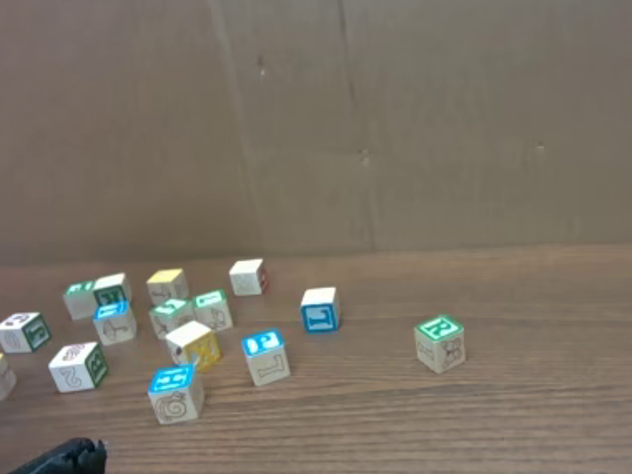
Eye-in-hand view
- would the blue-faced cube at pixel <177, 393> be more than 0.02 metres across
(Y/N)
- Y.
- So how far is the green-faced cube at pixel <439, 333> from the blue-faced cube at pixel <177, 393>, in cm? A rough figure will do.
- Around 20 centimetres.
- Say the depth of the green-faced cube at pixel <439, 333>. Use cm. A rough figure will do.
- Roughly 42 centimetres.
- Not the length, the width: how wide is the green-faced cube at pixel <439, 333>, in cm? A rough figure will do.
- I'd estimate 4 centimetres.
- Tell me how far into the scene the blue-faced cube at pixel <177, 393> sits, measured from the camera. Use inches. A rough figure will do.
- Roughly 15 inches from the viewpoint.
